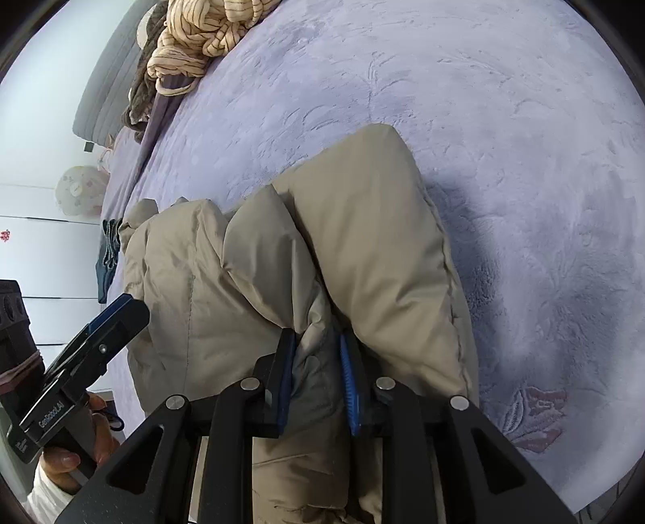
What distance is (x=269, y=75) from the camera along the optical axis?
0.778ft

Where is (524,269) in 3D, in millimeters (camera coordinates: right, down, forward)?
(112, -3, 100)

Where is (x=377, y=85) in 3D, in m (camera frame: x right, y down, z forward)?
(0.050, -0.156, 0.155)

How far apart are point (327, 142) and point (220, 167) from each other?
15.8cm

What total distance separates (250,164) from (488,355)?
26.2cm

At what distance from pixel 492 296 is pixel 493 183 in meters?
0.07

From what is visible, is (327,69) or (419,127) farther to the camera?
(327,69)

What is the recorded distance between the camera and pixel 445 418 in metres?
0.06

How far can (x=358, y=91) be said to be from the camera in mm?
166

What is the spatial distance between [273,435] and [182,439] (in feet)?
0.09

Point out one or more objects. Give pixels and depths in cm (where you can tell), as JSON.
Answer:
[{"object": "embroidered pink flower", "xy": [536, 419]}, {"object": "jacket", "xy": [363, 242]}, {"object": "bedspread", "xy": [444, 81], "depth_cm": 12.2}]

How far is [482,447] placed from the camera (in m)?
0.05

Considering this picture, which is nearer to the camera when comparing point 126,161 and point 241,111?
point 241,111

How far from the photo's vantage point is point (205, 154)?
0.30 meters

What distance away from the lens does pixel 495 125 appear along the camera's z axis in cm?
10.6

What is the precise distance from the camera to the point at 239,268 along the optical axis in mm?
103

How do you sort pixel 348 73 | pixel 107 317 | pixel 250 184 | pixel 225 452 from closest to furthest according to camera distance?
1. pixel 225 452
2. pixel 107 317
3. pixel 348 73
4. pixel 250 184

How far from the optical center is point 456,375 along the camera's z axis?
0.07 metres
